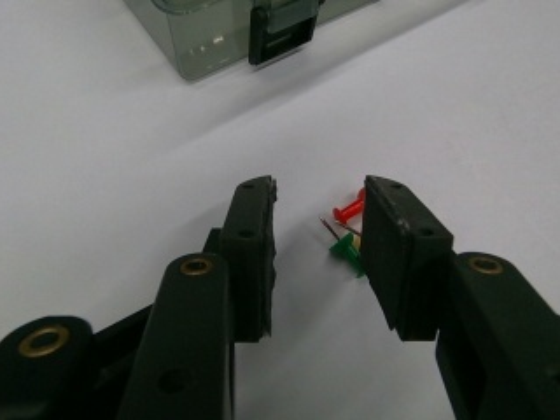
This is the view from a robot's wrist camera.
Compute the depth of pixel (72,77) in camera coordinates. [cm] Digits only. 13.6
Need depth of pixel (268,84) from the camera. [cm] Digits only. 14.3
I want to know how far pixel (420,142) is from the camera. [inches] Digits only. 5.5
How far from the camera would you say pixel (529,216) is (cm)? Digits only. 13.1
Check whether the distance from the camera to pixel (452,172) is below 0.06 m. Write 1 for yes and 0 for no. 0
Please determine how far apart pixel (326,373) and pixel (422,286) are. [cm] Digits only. 4.6
